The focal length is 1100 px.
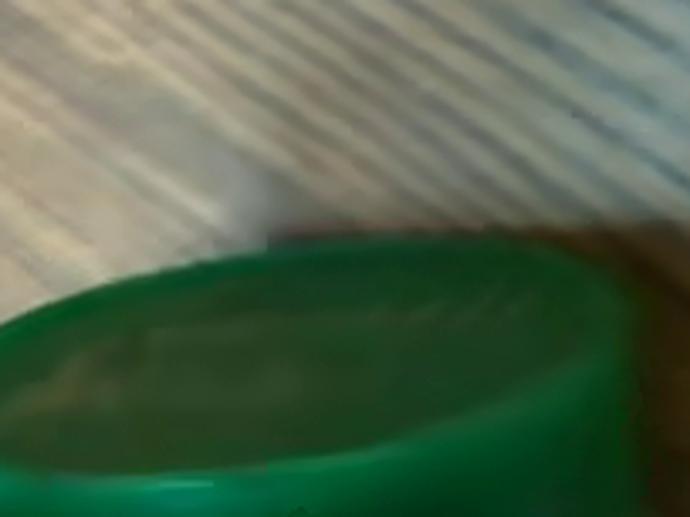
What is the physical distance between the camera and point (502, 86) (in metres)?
0.122

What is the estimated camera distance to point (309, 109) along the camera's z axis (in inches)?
5.29

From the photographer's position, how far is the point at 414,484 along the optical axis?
93 millimetres

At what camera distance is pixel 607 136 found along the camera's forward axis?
0.389 ft

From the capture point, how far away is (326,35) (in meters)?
0.131

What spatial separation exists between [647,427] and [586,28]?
0.045 meters

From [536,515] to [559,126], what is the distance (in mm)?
44

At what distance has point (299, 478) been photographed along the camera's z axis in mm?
91

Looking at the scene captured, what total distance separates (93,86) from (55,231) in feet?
0.075

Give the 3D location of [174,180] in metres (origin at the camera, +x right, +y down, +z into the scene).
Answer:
(-0.023, -0.010, 0.146)

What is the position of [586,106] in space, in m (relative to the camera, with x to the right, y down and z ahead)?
(0.026, -0.016, 0.119)

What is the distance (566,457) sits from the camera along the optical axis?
0.101 m

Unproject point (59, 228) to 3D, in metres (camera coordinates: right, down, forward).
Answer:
(-0.041, -0.004, 0.158)

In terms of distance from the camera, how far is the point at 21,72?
15.3cm

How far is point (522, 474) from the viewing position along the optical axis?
97mm
